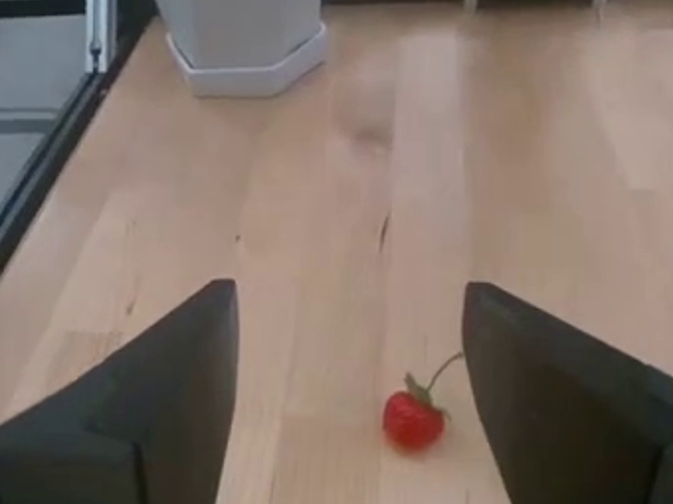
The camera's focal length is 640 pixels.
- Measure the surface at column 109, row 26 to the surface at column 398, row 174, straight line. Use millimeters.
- 302mm
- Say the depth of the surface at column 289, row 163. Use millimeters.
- 434mm
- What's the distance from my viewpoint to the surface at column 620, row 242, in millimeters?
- 369mm
